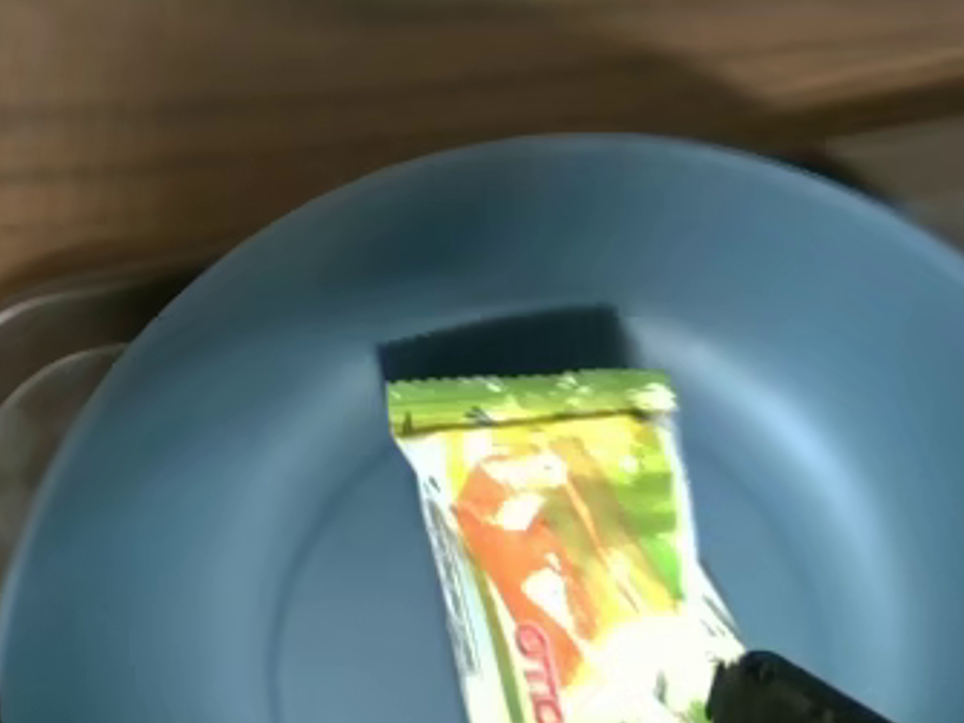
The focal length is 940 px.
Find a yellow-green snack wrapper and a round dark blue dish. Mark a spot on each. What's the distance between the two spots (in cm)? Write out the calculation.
Yellow-green snack wrapper: pixel (594, 638), depth ≈ 17.6 cm
Round dark blue dish: pixel (953, 551), depth ≈ 17.9 cm
Offset in the image plane ≈ 7.2 cm
Depth offset = 17.9 - 17.6 = 0.3 cm
Straight-line distance = √(offset in the image plane² + depth offset²) = √(7.2² + 0.3²) = 7.2 cm
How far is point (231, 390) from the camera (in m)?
0.175
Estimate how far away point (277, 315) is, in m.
0.170
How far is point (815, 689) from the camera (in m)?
0.082
